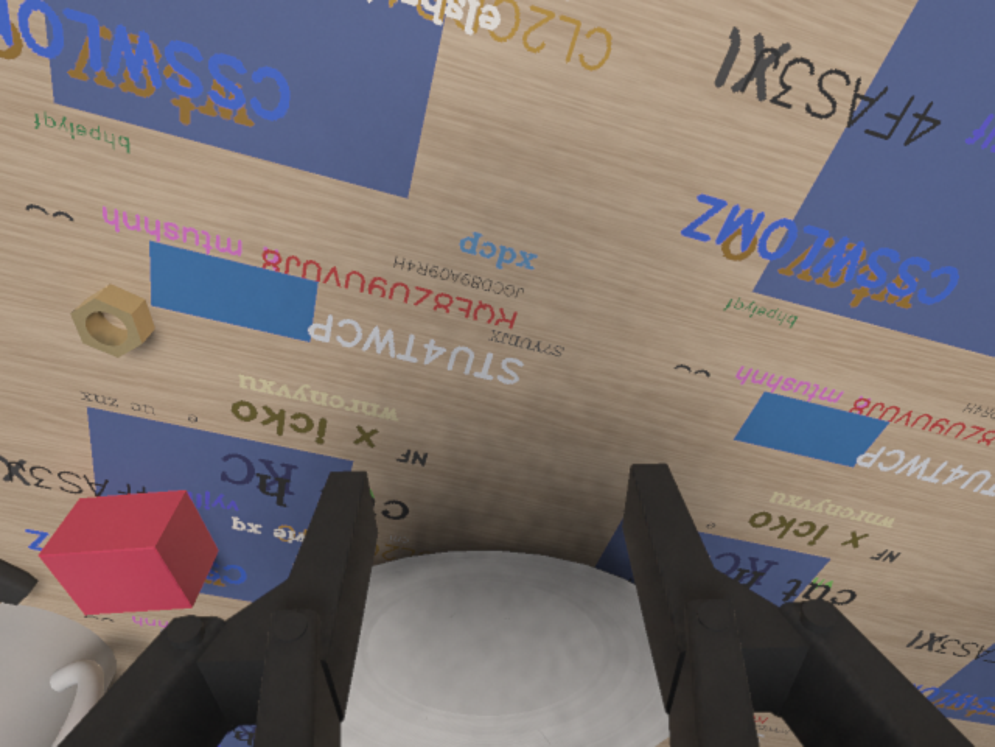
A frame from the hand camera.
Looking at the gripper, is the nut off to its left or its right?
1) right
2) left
2)
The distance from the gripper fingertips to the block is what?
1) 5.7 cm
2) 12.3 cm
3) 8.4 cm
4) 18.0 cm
4)
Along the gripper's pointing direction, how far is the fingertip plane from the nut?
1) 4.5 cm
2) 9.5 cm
2)
